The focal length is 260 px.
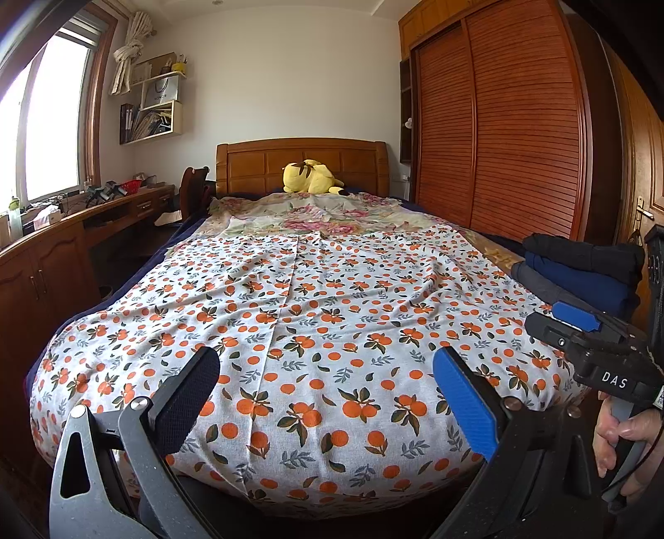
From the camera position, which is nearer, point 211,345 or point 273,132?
point 211,345

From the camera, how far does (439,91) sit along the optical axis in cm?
116.9

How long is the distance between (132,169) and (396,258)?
223.4cm

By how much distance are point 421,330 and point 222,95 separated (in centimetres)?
218.3

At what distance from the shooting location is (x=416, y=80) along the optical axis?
4.423 ft

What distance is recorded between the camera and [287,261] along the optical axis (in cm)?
75.5

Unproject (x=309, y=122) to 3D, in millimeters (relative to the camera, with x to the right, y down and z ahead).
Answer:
(-124, -1269, 1773)

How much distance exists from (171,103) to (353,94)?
146.5cm

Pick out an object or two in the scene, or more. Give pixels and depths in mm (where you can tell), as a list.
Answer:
- wardrobe (498, 125): 809 mm
- floral sheet (307, 212): 1374 mm
- wooden desk (83, 224)
- yellow plush toy (311, 178): 1683 mm

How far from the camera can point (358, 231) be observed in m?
1.052

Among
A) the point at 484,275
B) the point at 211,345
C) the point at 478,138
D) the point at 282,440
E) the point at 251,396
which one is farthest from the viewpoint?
the point at 478,138

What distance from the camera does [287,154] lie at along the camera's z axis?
1795 mm

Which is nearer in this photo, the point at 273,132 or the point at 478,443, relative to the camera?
the point at 478,443

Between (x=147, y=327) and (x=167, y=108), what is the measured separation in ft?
6.279

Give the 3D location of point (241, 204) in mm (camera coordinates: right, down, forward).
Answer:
(-540, -490, 1548)

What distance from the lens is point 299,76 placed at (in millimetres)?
1580

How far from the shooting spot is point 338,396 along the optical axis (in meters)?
0.308

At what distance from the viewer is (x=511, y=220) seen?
2.893 ft
